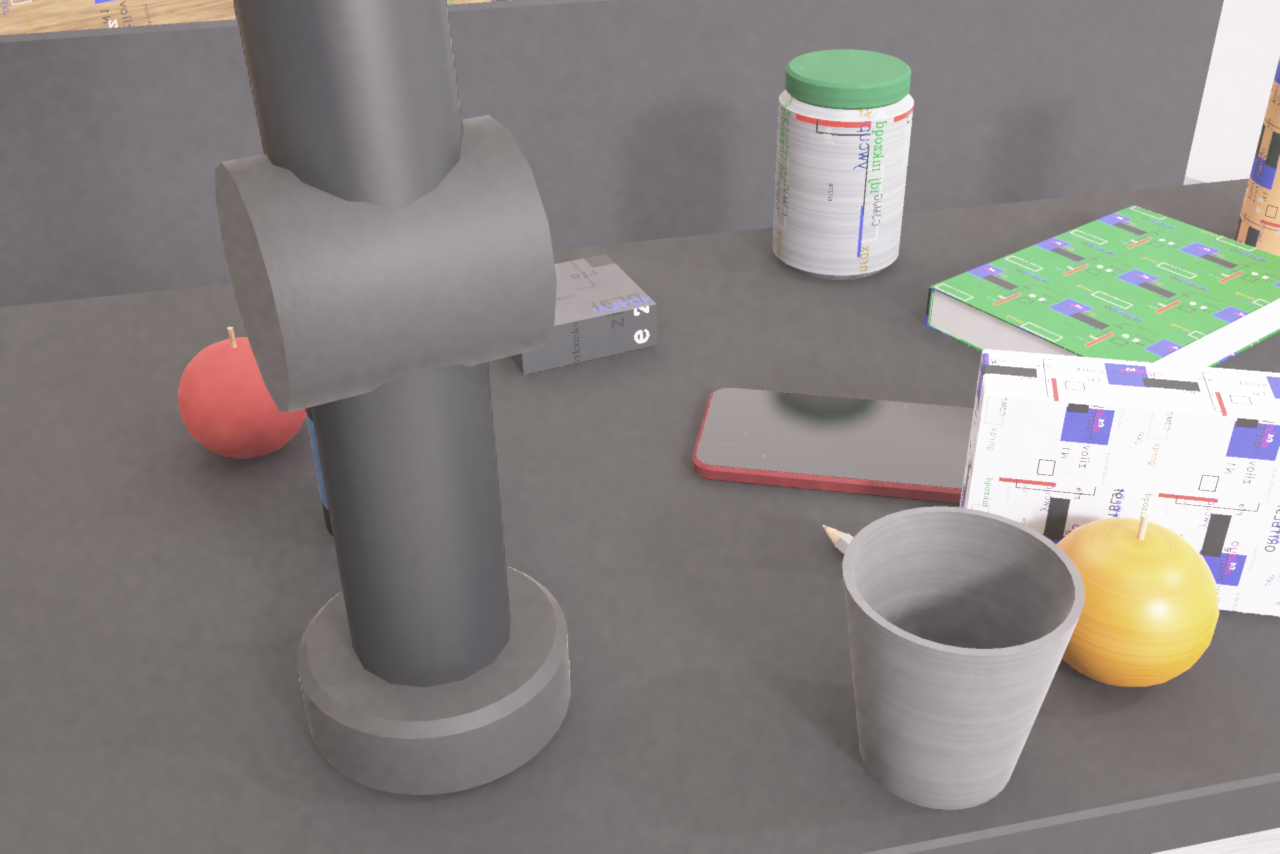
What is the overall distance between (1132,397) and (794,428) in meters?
0.18

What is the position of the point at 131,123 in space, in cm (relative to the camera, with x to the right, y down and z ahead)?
(-36.6, -21.9, 93.1)

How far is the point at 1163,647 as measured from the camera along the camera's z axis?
459 millimetres

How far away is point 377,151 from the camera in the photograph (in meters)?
0.35

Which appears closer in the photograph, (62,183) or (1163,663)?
(1163,663)

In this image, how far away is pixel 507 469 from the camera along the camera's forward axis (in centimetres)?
62.3

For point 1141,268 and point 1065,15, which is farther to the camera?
point 1065,15

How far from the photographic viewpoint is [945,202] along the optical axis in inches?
43.72

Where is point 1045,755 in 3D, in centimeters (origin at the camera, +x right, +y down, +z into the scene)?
(14.5, 11.8, 46.3)

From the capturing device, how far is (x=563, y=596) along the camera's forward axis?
1.777ft

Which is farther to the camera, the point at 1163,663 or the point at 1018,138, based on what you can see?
the point at 1018,138

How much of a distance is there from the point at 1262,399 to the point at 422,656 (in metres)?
0.33

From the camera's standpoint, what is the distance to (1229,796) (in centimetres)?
45.2

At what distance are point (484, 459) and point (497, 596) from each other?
5.7 cm

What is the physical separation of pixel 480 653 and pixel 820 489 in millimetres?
212

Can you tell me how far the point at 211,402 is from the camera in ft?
1.97

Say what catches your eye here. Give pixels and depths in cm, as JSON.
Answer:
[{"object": "cup", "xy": [947, 695], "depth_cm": 40.4}, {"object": "book", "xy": [1117, 295], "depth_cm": 71.6}]

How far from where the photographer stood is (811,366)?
0.70 metres
